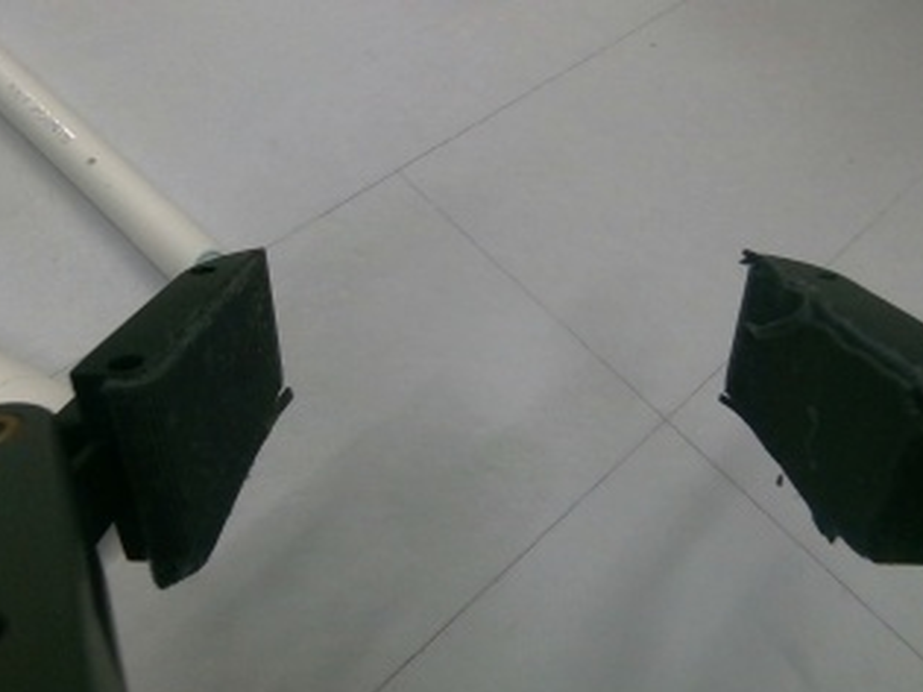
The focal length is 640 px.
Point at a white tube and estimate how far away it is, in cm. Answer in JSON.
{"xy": [159, 227], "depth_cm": 14.2}
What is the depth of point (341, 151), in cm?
17.0
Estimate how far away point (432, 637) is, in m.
0.114
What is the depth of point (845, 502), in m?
0.080
